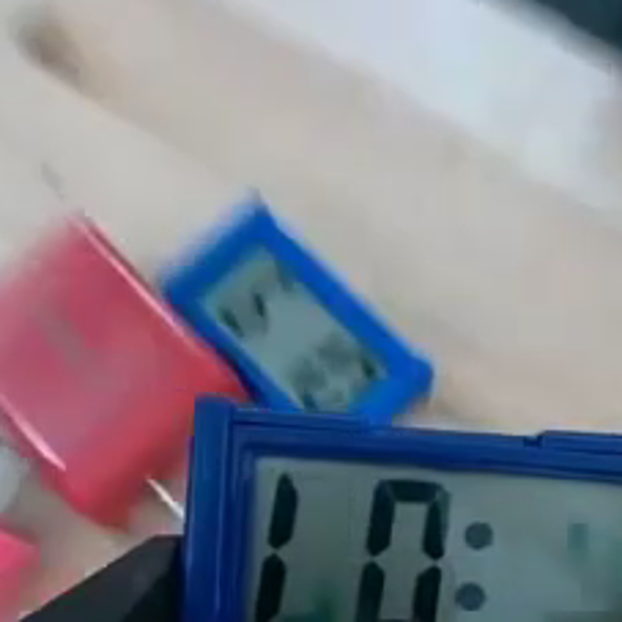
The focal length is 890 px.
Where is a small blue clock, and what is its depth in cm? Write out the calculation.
Position in the image: (321, 360)
Opposite edges: (250, 384), (344, 285)
Span in the image = √((344 − 250)² + (384 − 285)²) = 137 px
Actual span ≈ 3.1 cm
Depth = focal length × actual span / span in the image = 890 × 3.1 / 137 = 20.1 cm
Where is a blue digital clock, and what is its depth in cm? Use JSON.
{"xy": [442, 576], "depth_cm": 9.8}
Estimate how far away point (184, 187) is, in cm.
23.1
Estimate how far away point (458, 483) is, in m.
0.101
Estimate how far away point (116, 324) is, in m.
0.190
